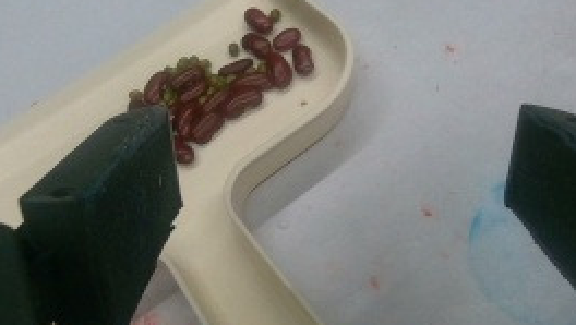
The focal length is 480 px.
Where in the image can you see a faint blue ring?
(522, 265)

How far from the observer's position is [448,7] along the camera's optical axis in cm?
19.6

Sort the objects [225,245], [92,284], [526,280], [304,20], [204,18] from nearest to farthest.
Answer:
1. [92,284]
2. [526,280]
3. [225,245]
4. [304,20]
5. [204,18]

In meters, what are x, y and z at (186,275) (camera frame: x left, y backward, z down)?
(0.033, -0.160, 0.038)

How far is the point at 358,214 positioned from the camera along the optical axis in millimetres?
158

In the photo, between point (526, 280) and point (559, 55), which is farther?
point (559, 55)

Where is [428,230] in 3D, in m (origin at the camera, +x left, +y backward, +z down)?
(-0.046, -0.150, 0.022)

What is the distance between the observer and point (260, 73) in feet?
0.632

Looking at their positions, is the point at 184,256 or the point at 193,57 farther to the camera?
the point at 193,57

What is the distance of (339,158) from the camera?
17.0cm

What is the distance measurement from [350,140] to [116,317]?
0.112 metres

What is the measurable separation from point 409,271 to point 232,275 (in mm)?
57

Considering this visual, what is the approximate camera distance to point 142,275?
90 millimetres

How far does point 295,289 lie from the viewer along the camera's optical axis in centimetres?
15.0

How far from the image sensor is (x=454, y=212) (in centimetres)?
15.1

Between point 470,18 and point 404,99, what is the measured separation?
0.049 meters

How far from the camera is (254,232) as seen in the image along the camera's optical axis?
16.3cm

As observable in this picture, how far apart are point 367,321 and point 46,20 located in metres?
0.216
